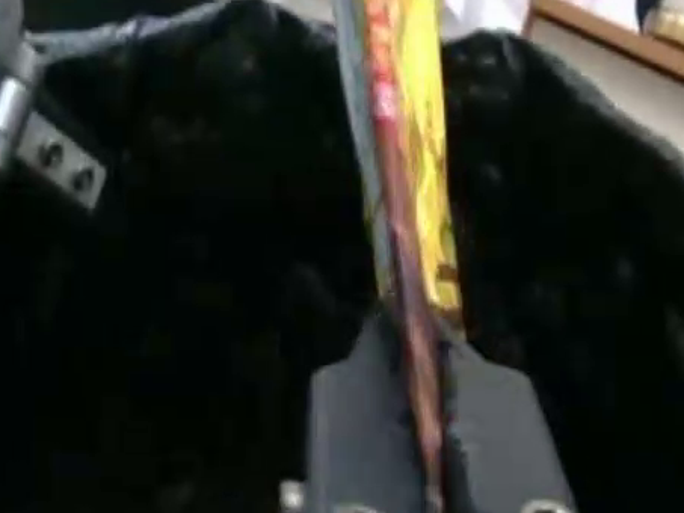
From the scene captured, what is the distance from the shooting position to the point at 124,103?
0.22 m

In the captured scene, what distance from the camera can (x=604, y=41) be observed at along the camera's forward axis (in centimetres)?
71.9

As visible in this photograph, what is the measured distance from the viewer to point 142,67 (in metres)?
0.22

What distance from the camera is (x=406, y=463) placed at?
0.343 ft
